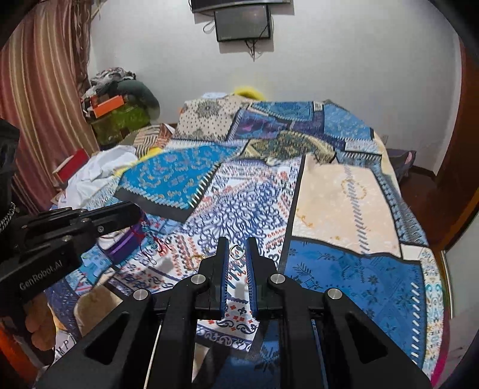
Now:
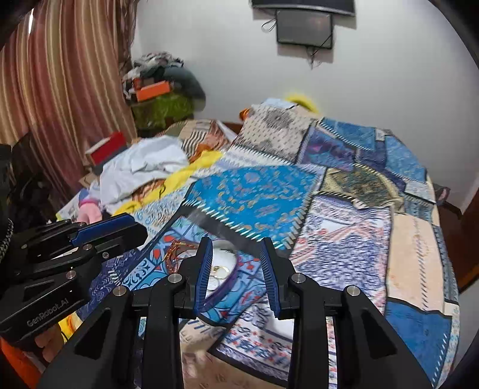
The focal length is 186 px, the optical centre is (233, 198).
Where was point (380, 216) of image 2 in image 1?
[288, 164]
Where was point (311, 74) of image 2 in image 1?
[254, 66]
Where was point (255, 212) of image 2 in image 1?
[169, 183]
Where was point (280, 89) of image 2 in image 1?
[227, 85]
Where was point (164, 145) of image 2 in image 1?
[119, 154]
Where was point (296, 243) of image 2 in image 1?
[201, 202]
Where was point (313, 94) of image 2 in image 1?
[258, 84]
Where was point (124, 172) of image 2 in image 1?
[85, 181]
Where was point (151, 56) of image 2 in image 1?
[104, 73]
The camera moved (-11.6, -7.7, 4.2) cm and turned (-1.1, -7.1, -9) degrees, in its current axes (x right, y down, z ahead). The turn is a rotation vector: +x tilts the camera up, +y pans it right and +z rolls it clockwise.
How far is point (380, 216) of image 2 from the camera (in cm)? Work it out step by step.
In image 1: (288, 164)
Lens distortion: too large to triangulate
Depth by eye: about 23.6 cm
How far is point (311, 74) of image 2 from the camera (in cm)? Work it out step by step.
In image 1: (254, 66)
Lens distortion: too large to triangulate
Depth by eye: about 103.7 cm
